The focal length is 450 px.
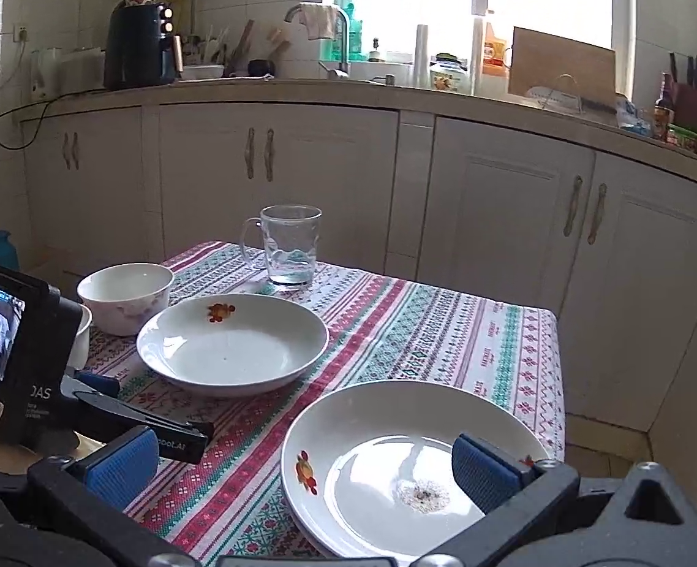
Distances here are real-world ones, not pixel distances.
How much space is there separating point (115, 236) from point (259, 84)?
82.0 cm

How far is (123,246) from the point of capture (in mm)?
1514

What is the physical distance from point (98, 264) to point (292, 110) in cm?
102.9

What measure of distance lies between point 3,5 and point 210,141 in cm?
129.1

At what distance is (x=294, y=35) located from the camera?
5.011 feet

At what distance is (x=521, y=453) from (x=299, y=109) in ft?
3.396

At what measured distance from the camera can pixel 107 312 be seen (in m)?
0.425

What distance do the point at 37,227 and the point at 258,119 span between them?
1.253m

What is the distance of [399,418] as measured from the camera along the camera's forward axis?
13.69 inches

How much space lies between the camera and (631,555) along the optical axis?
1.97 inches

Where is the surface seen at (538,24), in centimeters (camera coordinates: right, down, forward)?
(67.2, -90.5, 130.4)

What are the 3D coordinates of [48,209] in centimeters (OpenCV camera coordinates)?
(-125.4, -34.4, 162.0)

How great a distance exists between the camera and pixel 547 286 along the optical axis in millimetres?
1053

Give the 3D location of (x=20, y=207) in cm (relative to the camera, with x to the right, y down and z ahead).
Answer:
(-140.6, -37.1, 159.7)

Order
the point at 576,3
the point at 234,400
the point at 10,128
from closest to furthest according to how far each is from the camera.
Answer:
the point at 234,400
the point at 576,3
the point at 10,128

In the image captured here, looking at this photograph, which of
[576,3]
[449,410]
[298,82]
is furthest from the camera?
[576,3]

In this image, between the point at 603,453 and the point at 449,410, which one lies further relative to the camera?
the point at 603,453

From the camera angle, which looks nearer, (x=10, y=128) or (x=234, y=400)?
(x=234, y=400)

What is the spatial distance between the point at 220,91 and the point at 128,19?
1.694 ft

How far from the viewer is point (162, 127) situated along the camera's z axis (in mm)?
1282

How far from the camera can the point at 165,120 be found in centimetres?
126.9

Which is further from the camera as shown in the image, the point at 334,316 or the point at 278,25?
the point at 278,25

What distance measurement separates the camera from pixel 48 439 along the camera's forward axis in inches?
8.15
